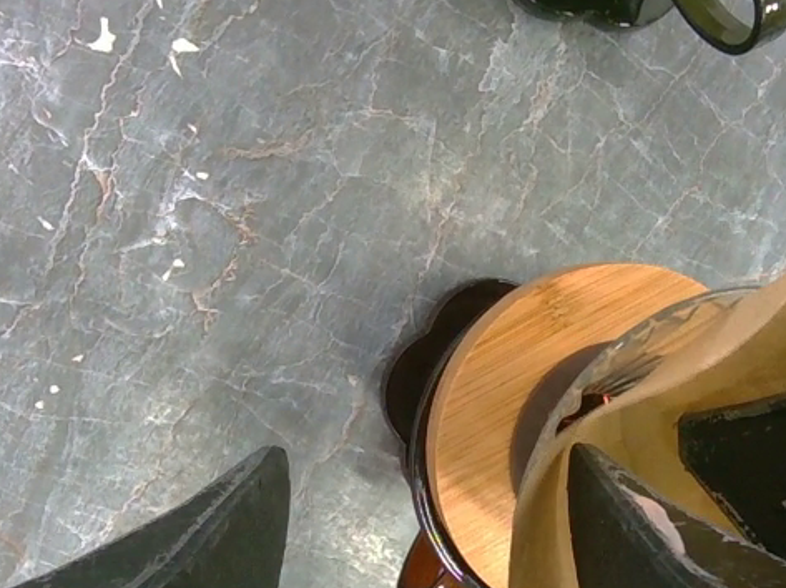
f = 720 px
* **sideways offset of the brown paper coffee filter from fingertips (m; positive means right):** 0.07
